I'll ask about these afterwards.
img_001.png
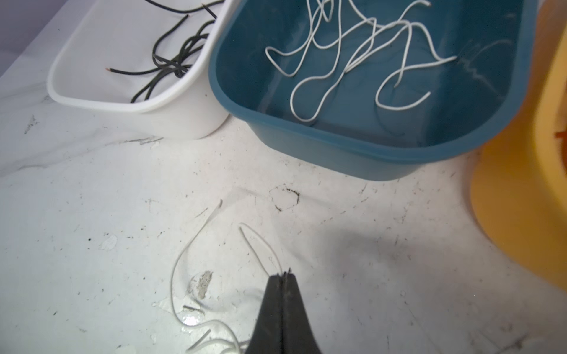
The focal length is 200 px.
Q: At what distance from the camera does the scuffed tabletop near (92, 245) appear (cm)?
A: 18.2 cm.
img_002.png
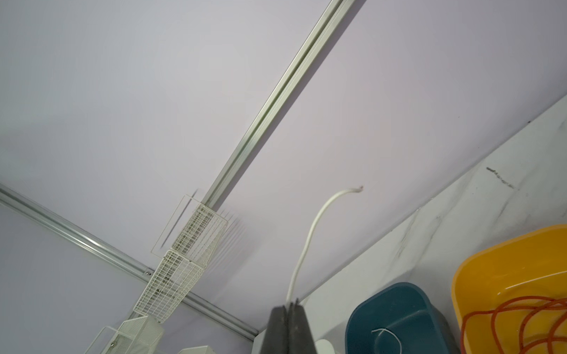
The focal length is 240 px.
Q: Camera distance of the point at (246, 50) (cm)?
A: 44.9 cm.
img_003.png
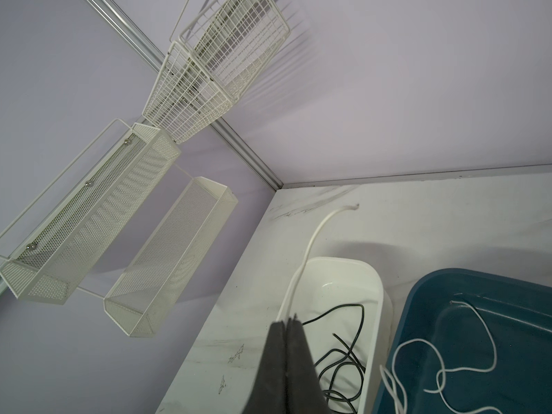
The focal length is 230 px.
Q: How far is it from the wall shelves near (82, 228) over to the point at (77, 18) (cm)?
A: 42.7 cm.
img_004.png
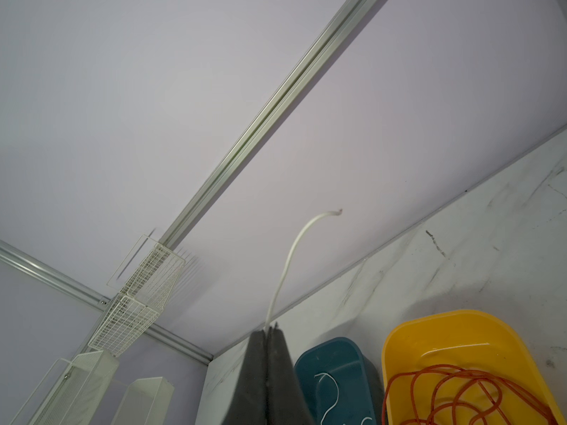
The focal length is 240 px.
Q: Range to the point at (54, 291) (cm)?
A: 68.2 cm.
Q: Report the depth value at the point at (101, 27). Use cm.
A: 36.9 cm.
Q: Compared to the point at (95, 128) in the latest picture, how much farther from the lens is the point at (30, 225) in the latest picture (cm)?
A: 13.9 cm.
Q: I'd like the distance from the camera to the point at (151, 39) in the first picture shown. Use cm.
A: 25.0 cm.
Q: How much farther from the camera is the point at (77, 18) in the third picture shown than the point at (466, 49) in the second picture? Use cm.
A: 8.2 cm.
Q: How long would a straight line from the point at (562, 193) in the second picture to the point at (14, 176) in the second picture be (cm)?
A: 119.0 cm.
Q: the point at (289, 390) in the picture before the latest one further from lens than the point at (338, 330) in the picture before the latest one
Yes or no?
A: No.
